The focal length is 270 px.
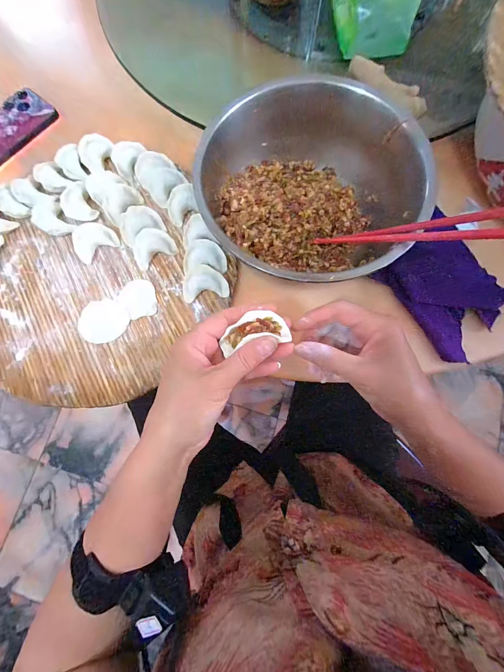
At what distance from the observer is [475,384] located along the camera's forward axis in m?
1.035

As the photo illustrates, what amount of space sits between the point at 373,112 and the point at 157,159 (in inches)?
10.94

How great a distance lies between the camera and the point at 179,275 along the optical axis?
35.7cm

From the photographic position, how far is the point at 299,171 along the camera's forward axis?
0.384m

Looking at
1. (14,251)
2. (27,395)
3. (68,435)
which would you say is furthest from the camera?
(68,435)

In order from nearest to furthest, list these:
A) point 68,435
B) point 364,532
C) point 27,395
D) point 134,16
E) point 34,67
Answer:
point 364,532
point 27,395
point 134,16
point 34,67
point 68,435

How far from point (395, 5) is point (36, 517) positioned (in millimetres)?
1594

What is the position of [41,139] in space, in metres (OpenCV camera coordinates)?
(-0.328, -0.308, 0.423)

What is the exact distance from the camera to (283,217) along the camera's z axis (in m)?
0.343

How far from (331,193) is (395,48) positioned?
27.5cm

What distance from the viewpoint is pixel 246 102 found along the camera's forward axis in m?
0.312

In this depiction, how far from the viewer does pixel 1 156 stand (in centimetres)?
41.3

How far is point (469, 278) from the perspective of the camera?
1.126ft

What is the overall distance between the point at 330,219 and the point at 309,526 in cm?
35.1

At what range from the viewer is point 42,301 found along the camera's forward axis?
35.5cm

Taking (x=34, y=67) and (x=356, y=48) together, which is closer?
(x=356, y=48)

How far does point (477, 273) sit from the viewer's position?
1.123 ft

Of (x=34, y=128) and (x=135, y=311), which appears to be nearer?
(x=135, y=311)

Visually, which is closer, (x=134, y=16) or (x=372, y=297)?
(x=372, y=297)

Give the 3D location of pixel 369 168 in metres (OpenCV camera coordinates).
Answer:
(0.153, -0.219, 0.352)

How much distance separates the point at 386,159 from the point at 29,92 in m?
0.551

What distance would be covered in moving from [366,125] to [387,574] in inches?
17.96

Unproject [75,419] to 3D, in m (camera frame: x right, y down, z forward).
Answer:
(-0.678, 0.321, 1.037)
